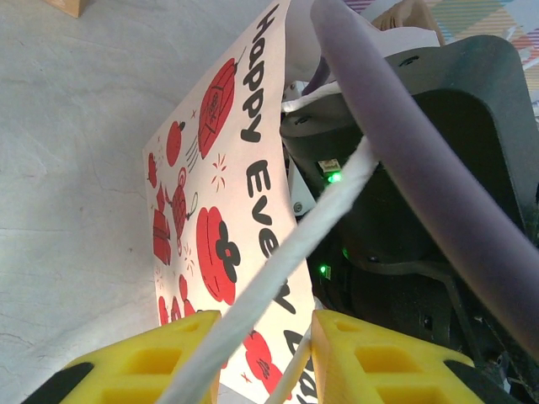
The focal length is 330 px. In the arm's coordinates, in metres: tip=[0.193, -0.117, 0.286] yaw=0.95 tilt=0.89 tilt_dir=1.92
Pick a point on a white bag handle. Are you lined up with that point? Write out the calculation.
White bag handle: at (277, 279)
Going straight down, the gripper lands at: (103, 299)
Offset right in the picture ≈ -0.017 m (measured in the arm's xy plane; from this camera angle, the point appears right of the landing spot)
Offset up in the picture ≈ 0.013 m
Picture right, in the arm's axes = (cos(yaw), sin(yaw)) = (cos(0.95), sin(0.95)) = (0.582, 0.813)
Picture up, in the arm's axes = (-sin(yaw), cos(yaw)) = (-0.813, 0.582)
Move = offset right × picture right + offset up × picture up = -0.017 × (0.582, 0.813) + 0.013 × (-0.813, 0.582) = (-0.020, -0.006) m
Goal = tip + move = (0.193, -0.117) + (-0.020, -0.006) = (0.173, -0.123) m
Length of the move = √((-0.020)² + (-0.006)²) = 0.021 m
Lined up (within 0.02 m)? 0.021 ≥ 0.02, so no
